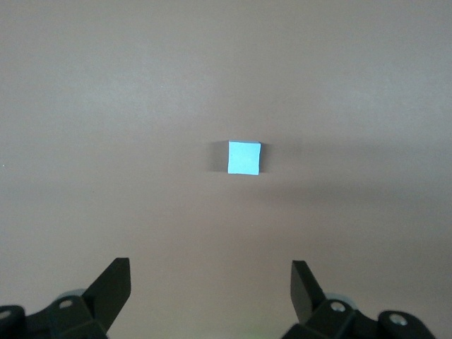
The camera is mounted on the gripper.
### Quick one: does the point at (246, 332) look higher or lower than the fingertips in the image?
Lower.

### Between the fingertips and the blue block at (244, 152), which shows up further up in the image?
The blue block at (244, 152).

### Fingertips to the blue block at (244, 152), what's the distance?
36.5 cm.

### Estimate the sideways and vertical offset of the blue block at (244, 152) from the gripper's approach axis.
Right: 3.9 cm / up: 6.9 cm.

